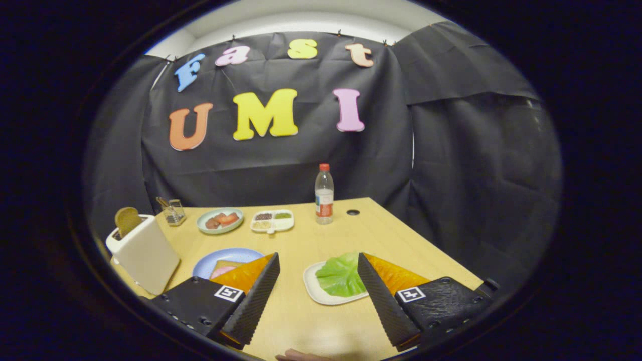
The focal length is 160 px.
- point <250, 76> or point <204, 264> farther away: point <250, 76>
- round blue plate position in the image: <227, 256>
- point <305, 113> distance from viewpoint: 80 cm
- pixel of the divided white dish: <272, 220>
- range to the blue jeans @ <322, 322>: not in view
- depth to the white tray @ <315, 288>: 26 cm
